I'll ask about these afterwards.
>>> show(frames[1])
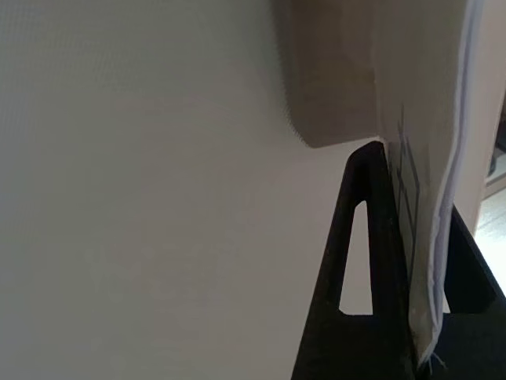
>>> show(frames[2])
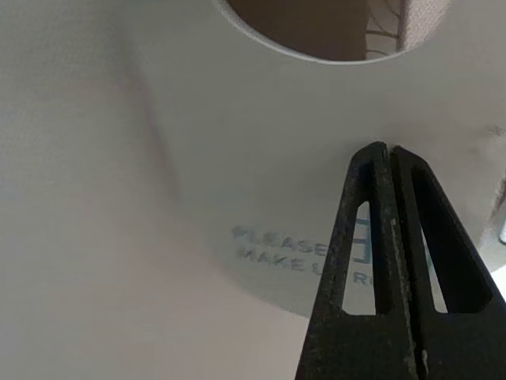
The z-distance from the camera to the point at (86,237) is 21.8 cm.
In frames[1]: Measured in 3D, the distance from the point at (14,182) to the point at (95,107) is 5.6 cm.
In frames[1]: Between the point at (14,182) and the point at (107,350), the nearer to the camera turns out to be the point at (14,182).
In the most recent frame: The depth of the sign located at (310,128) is 14.7 cm.
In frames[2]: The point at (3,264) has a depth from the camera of 21.9 cm.
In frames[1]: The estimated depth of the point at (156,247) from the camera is 29.7 cm.
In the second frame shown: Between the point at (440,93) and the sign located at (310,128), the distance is 3.9 cm.
